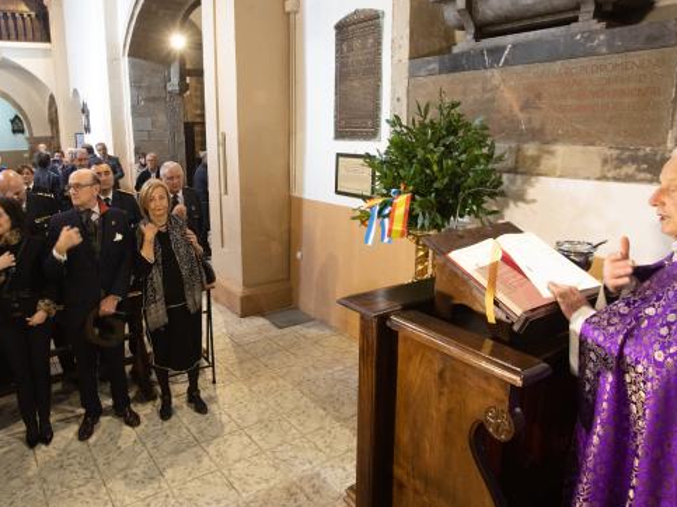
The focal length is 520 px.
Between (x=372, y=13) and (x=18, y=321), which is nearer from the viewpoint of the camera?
(x=18, y=321)

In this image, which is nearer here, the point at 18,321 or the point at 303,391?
the point at 18,321

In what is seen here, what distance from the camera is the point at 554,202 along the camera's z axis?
134 inches

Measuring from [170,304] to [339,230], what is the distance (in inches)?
84.5

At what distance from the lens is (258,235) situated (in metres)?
5.66

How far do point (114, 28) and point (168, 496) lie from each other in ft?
30.7

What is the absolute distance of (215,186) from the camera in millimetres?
5876

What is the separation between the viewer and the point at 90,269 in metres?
3.21

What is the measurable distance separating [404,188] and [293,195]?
2580mm

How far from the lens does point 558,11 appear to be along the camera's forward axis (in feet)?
10.5

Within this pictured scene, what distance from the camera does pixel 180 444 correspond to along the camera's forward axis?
132 inches

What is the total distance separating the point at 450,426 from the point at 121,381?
267 cm

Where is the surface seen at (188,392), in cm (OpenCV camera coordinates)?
(-113, 104, 382)

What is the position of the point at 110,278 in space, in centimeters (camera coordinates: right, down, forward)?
(-153, 16, 335)

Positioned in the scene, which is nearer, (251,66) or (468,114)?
(468,114)

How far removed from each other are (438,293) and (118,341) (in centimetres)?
245

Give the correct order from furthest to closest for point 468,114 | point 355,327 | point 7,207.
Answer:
point 355,327 → point 468,114 → point 7,207

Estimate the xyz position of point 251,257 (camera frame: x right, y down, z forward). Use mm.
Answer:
(-978, 34, 5672)

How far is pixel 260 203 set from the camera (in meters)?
5.59

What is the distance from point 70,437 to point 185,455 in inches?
32.9

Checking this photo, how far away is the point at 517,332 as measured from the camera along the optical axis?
1553 mm

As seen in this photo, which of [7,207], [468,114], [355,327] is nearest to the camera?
[7,207]

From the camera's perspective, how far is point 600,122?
3.07 metres
